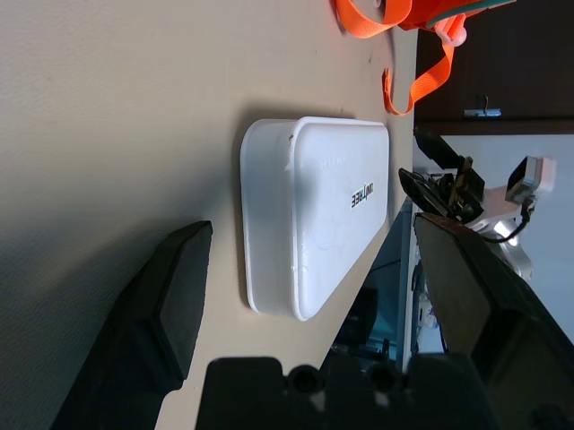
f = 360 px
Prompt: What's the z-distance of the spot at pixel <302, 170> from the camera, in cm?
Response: Looks like 13.8 centimeters.

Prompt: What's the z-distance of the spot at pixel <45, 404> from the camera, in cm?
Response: Looks like 8.2 centimeters.

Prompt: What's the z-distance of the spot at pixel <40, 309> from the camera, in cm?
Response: Looks like 8.0 centimeters.

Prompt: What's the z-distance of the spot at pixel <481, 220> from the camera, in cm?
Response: Looks like 42.3 centimeters.

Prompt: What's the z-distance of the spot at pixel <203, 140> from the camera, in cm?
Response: Looks like 12.6 centimeters.

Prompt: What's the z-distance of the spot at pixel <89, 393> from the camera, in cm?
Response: Looks like 6.0 centimeters.

